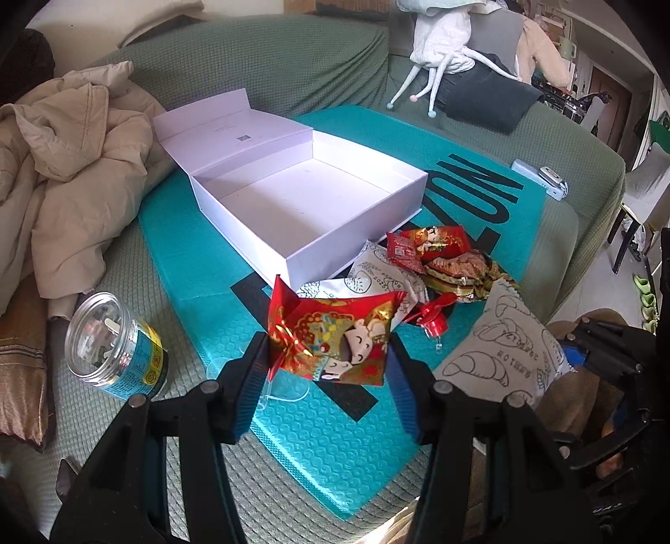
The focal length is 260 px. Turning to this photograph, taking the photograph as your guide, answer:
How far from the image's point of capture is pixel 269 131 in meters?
0.38

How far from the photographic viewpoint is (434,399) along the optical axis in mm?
70

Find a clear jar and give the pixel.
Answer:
[113, 347]

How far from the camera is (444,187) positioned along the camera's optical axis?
0.38 meters

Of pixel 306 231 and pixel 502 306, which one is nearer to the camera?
pixel 502 306

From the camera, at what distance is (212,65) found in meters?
0.40

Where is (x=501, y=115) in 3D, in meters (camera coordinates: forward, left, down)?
(0.443, -0.433, -0.380)

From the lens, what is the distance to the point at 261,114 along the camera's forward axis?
1.463ft

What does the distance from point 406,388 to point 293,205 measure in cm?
28.9

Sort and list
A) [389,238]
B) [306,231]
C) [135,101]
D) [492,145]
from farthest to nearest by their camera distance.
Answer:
1. [492,145]
2. [135,101]
3. [306,231]
4. [389,238]

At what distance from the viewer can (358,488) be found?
0.13 m

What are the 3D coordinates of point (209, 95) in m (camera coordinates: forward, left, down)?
(0.445, 0.268, -0.397)

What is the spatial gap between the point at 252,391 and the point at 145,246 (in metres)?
0.32

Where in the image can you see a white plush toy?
(439, 54)

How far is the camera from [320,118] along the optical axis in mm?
577

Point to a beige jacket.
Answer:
(71, 184)

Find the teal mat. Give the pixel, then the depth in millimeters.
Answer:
[318,435], 159 millimeters

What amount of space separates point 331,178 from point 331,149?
0.187 feet

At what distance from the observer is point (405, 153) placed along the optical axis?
0.45 m

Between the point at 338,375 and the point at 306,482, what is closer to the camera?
the point at 338,375

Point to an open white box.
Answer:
[306,201]

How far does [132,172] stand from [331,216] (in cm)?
32.8
